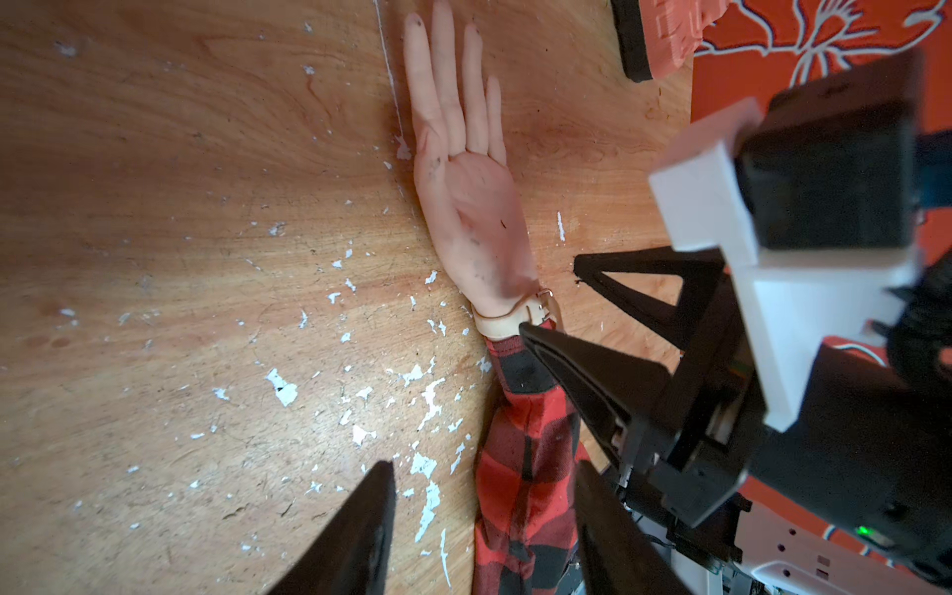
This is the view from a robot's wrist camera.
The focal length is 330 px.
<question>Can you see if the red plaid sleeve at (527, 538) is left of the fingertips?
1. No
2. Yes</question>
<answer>1</answer>
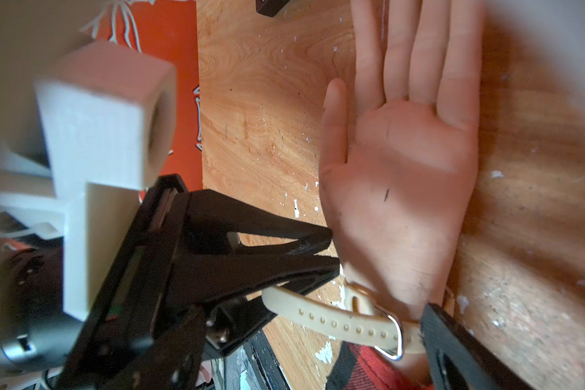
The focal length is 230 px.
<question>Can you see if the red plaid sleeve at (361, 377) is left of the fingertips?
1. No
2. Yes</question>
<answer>1</answer>
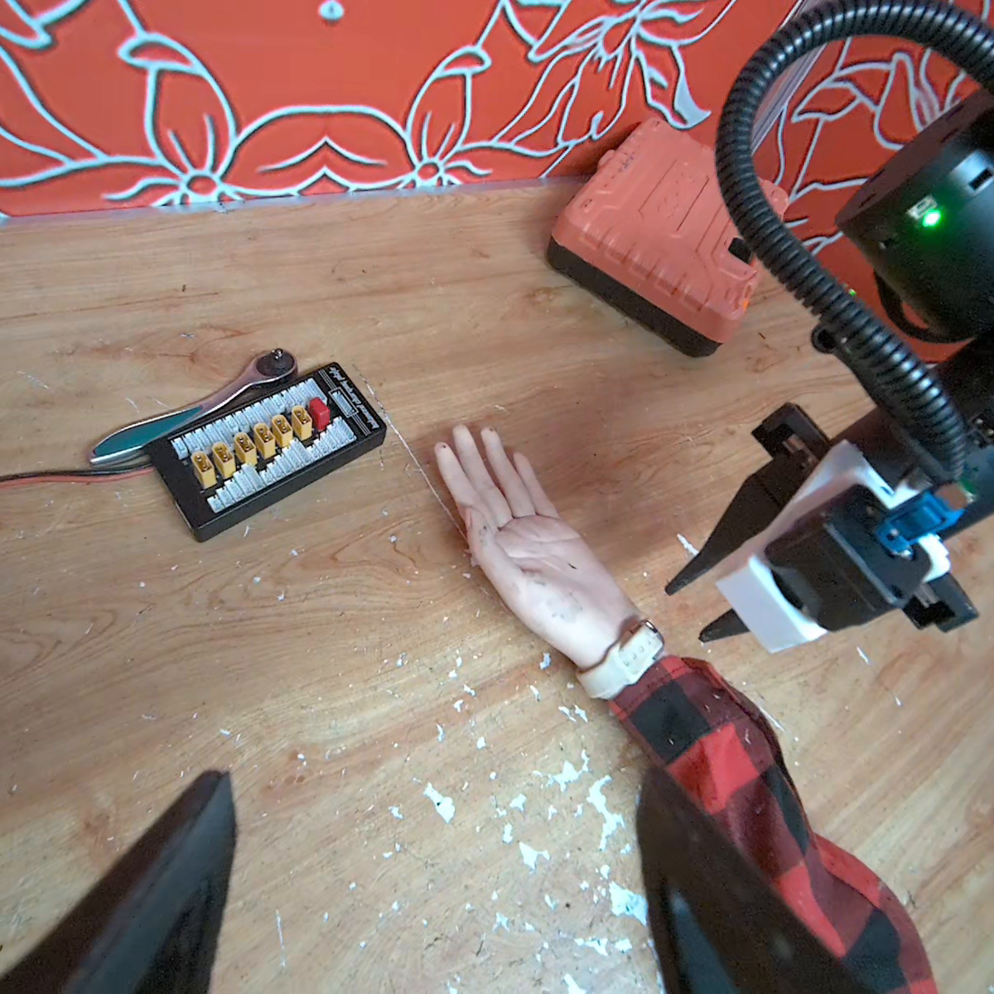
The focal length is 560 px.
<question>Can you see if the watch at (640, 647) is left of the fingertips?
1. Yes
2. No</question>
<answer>2</answer>
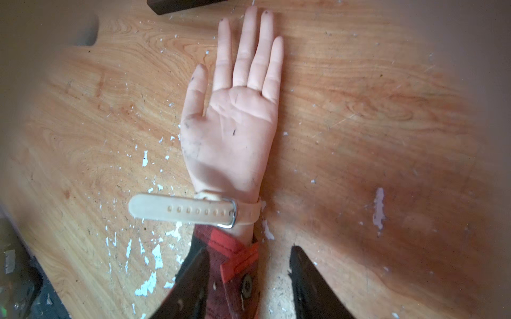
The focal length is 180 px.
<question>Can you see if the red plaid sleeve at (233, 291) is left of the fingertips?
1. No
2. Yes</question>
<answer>2</answer>
